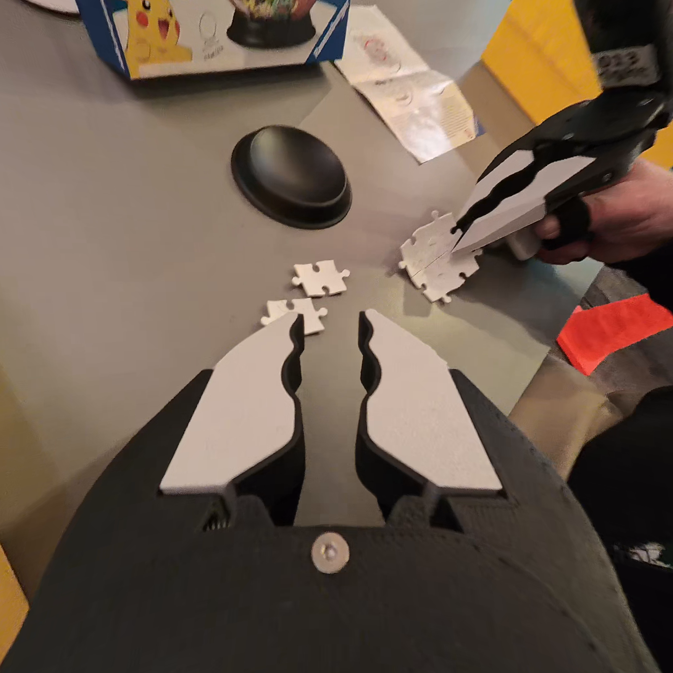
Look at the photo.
**Question:** Say whether the puzzle box at 223,20 sits closer to the lens than the surface at 200,318 does. Return a boolean.
**Answer:** false

**Question:** the camera and the black ball stand at 291,175 less than 100 millimeters apart? Return a boolean.
**Answer:** false

**Question:** What depth would a depth sensor at the camera report for the surface at 480,296? Report lengths in mm. Digits only.
**Answer:** 263

**Question:** i need the depth for the instruction leaflet at 410,87
Report lengths in mm. Digits only.
**Answer:** 335

**Question:** In this picture, how far from the camera is the yellow bin at 541,44? Report lengths in mm. Digits only.
**Answer:** 391

**Question:** What is the distance between the camera and the surface at 375,118? Report lengths in mm. Digits only.
**Answer:** 298

